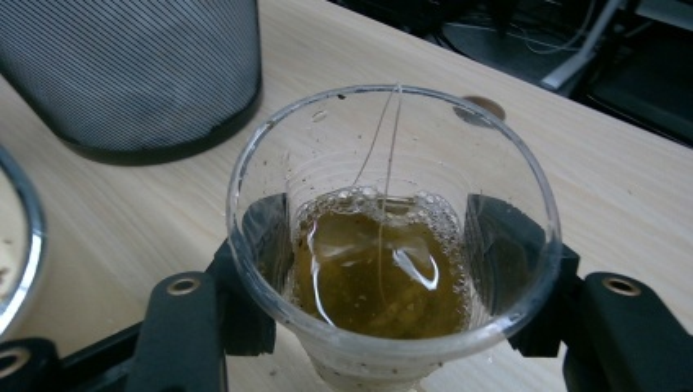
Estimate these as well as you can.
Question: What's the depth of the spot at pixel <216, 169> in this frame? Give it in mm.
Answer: approx. 284 millimetres

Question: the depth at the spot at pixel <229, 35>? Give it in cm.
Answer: approx. 26.2 centimetres

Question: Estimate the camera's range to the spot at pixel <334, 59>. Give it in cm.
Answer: approx. 40.0 centimetres

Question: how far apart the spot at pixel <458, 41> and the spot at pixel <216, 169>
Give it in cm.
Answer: approx. 178.3 centimetres

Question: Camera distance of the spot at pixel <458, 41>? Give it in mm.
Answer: approx. 1762 millimetres

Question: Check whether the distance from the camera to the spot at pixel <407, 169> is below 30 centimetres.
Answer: yep

